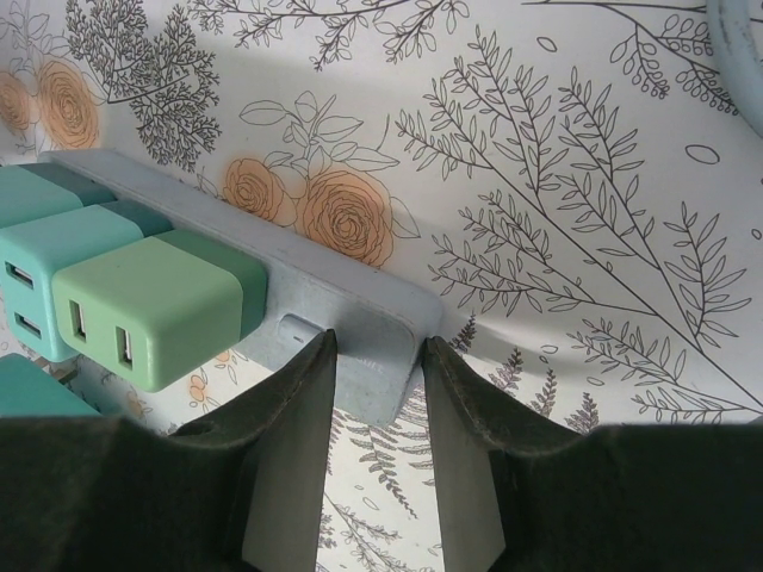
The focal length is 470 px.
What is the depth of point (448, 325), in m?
0.16
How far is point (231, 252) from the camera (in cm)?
15.3
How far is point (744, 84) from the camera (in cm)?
10.6
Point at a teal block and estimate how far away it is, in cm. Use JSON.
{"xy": [45, 244], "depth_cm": 13.2}
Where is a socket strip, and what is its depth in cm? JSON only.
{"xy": [383, 316], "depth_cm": 14.1}
